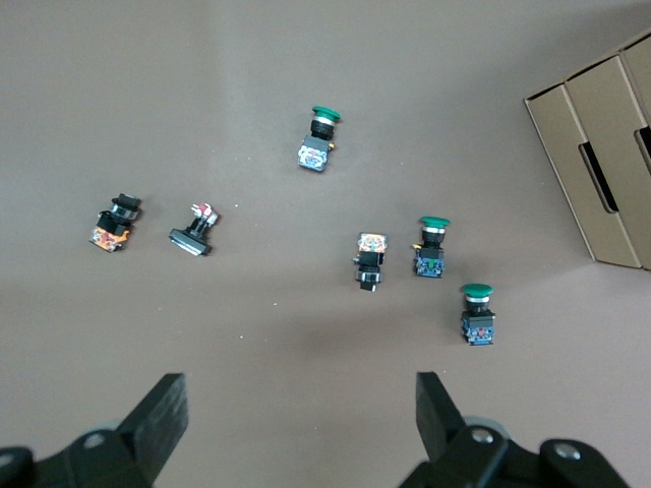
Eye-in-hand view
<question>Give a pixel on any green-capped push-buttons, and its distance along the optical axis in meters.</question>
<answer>x=426, y=248, 0.51 m</answer>
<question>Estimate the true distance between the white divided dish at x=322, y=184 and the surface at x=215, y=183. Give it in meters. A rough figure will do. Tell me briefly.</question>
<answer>This photo doesn't show any white divided dish.</answer>
